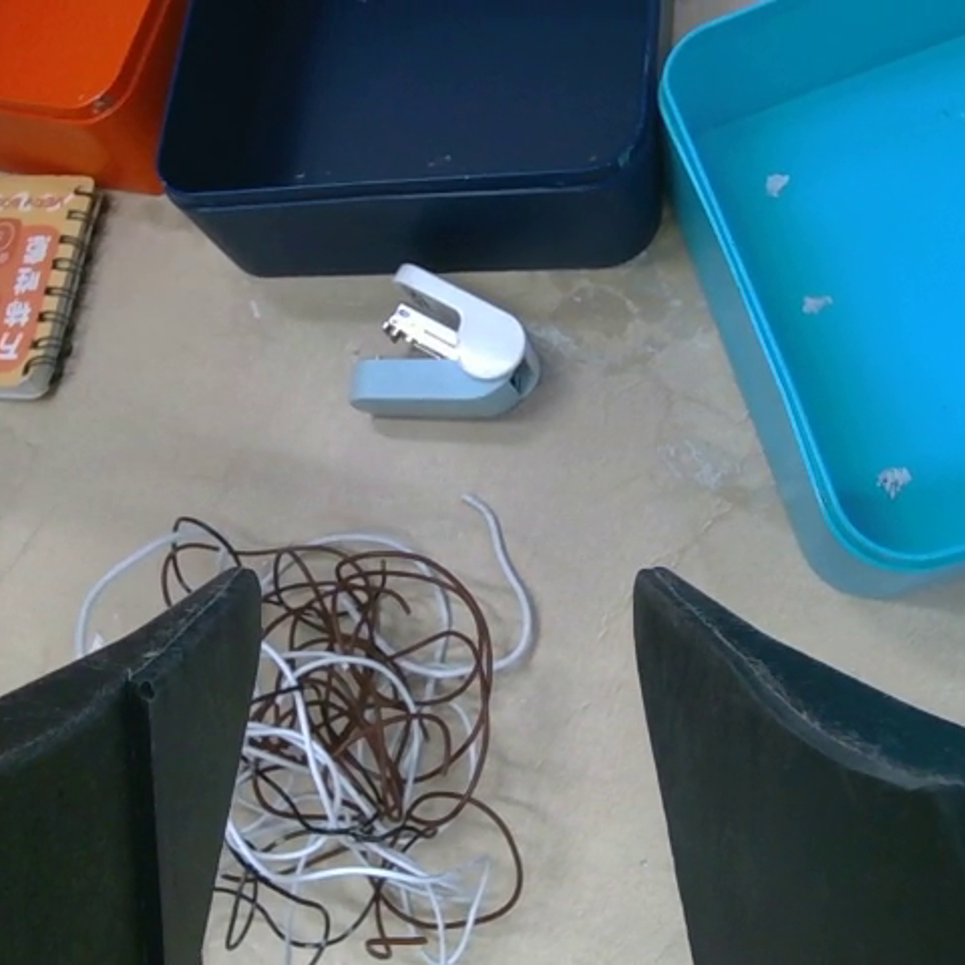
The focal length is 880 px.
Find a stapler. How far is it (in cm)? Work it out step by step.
Position in the image: (471, 380)
Edge pixels: (427, 417), (479, 297)
Size in pixels = √((479 - 427)² + (417 - 297)²) = 131 px
Real size ≈ 4.7 cm
Depth = focal length · real size / size in pixels = 880 · 4.7 / 131 = 31.6 cm
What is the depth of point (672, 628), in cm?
12.3
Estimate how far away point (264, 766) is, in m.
0.305
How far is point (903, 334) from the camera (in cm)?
29.4
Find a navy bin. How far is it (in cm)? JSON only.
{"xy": [423, 131], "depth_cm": 36.7}
